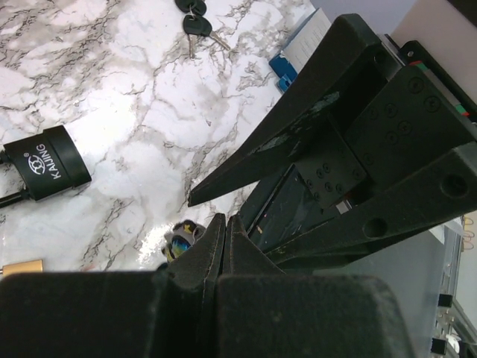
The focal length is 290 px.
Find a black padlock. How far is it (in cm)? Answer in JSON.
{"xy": [47, 159], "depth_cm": 24.5}
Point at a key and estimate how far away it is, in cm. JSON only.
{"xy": [196, 25], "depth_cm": 39.7}
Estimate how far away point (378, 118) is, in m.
0.133
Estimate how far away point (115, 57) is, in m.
0.327
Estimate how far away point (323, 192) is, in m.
0.182
